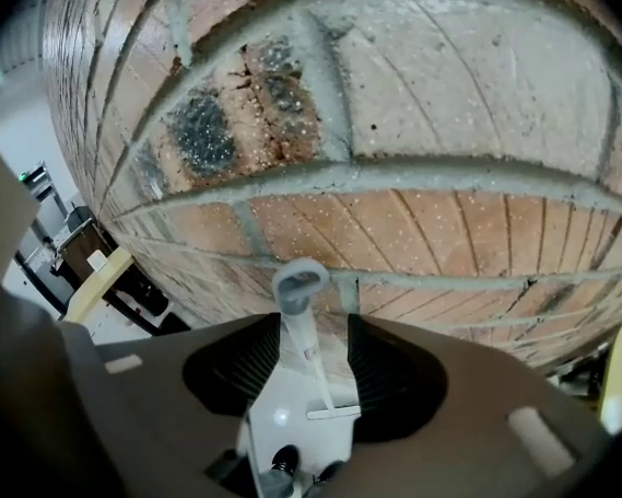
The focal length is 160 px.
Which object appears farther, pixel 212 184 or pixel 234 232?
pixel 234 232

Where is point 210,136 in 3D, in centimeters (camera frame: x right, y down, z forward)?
(-4.9, -5.3, 6.1)

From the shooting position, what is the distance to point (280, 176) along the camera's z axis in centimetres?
6.7

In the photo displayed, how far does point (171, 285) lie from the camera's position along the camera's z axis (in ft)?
1.61

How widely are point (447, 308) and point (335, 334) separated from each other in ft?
0.42

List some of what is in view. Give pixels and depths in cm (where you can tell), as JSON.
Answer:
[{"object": "brick wall", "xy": [403, 123], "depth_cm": 3.8}, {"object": "broom", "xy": [307, 344]}]

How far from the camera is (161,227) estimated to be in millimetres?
163

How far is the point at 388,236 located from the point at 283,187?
0.05 metres

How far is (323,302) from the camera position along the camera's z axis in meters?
0.14

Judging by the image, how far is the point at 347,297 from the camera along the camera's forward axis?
11.7cm

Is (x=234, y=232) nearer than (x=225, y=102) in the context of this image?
No

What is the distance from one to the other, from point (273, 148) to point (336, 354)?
0.984 feet

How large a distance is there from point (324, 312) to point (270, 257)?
7.4cm

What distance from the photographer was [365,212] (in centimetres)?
6.6

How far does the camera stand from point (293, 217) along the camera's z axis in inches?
3.18

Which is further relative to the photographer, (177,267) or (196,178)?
(177,267)

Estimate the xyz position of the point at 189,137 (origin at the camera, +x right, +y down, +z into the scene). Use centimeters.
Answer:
(-6.5, -5.7, 6.5)

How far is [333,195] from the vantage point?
6.5 cm
